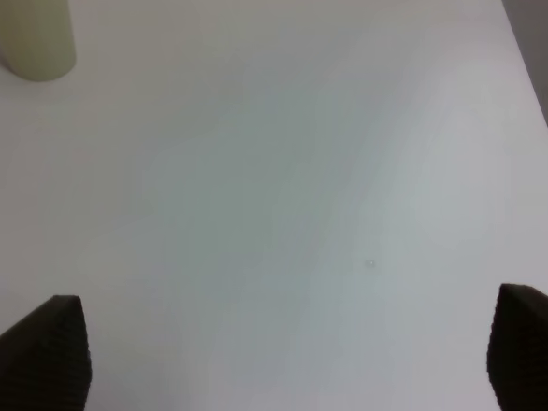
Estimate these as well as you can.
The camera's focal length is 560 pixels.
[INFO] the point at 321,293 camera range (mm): 393
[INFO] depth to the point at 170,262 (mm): 395
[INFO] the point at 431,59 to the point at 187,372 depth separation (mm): 211
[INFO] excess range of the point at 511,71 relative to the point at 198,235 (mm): 155
